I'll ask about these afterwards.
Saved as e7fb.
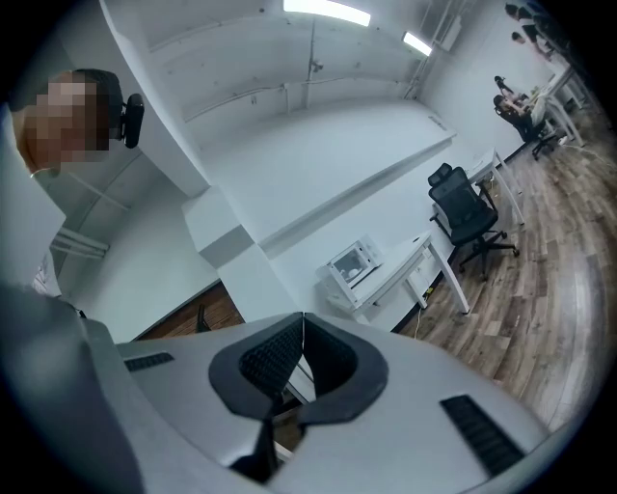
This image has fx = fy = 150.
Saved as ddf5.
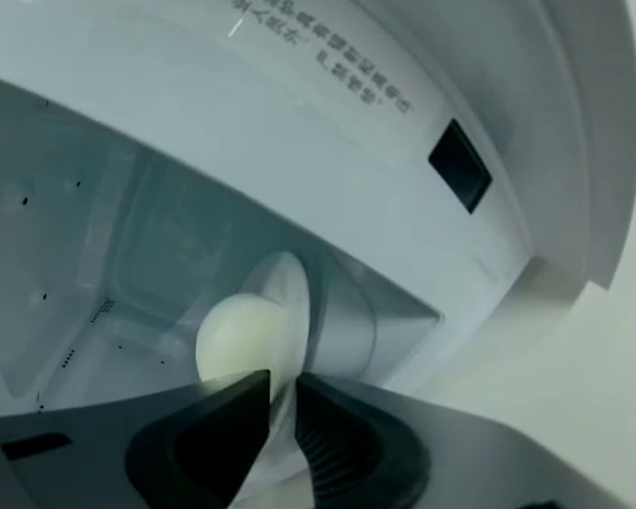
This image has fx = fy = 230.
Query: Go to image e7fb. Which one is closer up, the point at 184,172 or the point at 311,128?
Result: point at 184,172
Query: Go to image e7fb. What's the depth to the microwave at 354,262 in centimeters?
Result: 111.1
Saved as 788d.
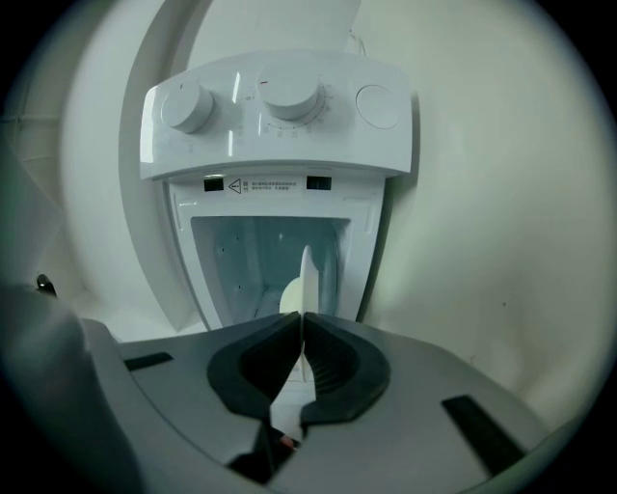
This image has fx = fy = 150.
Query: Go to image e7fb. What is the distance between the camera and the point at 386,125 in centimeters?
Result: 181.8
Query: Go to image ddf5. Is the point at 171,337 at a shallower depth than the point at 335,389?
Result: No
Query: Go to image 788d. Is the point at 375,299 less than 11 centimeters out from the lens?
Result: No
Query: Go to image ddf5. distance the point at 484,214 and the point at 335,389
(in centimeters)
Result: 8.1
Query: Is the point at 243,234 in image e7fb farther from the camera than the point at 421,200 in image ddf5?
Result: Yes
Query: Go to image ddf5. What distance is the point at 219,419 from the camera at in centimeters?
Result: 5.9
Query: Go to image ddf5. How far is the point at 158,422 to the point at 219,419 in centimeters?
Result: 2.0
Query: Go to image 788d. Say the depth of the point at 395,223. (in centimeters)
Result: 14.0
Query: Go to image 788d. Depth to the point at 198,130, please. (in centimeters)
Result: 7.5
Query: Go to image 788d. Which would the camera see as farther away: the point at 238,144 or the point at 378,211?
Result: point at 378,211
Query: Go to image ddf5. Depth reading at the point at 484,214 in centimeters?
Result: 5.6
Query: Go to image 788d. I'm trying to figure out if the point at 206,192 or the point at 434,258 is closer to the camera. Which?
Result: point at 434,258
